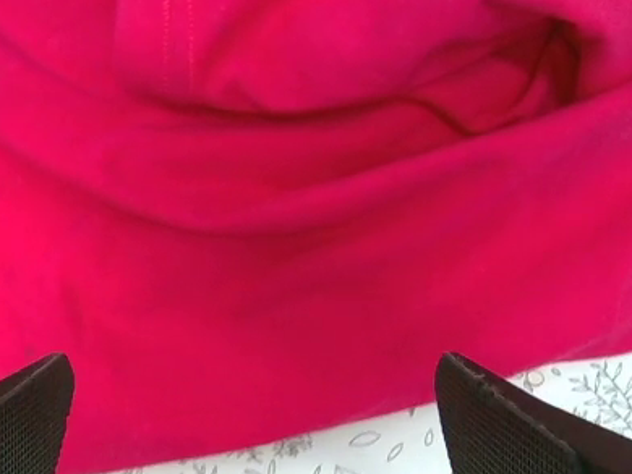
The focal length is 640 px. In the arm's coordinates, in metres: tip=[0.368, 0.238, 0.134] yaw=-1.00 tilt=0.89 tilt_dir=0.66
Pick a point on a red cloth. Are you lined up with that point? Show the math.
Red cloth: at (251, 152)
Where the gripper would land if lowered vertically: (284, 336)
Gap right in the image ≈ -0.013 m
Gap up in the image ≈ 0.072 m
Image right, in the arm's axes = (cos(yaw), sin(yaw)) = (cos(-1.00), sin(-1.00)) = (0.540, -0.841)
Image up, in the arm's axes = (-sin(yaw), cos(yaw)) = (0.841, 0.540)
Move = gap right × image right + gap up × image up = -0.013 × (0.540, -0.841) + 0.072 × (0.841, 0.540) = (0.054, 0.050) m
Target = tip + move = (0.368, 0.238) + (0.054, 0.050) = (0.422, 0.288) m
Distance to move = √(0.054² + 0.050²) = 0.074 m
Lined up (within 0.02 m)? 0.074 ≥ 0.02, so no
